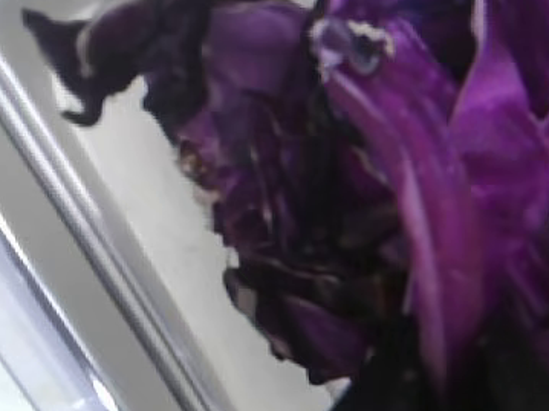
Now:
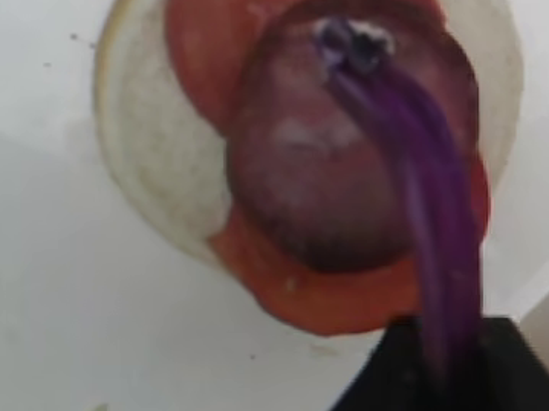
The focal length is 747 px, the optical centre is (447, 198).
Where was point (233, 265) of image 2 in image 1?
out of view
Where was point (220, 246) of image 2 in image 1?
out of view
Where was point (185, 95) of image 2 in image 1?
out of view
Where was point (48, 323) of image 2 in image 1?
out of view
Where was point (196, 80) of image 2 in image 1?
out of view
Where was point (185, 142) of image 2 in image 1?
out of view
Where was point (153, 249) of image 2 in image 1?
out of view
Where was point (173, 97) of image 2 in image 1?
out of view
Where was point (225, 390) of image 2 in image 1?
out of view
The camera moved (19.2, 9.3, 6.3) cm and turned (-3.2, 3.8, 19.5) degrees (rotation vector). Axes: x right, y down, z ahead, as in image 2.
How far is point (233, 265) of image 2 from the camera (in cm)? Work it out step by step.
Same point in image 1: out of view, so can't triangulate
Depth: about 16.7 cm
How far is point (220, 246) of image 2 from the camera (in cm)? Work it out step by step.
Same point in image 1: out of view, so can't triangulate
Depth: about 16.6 cm
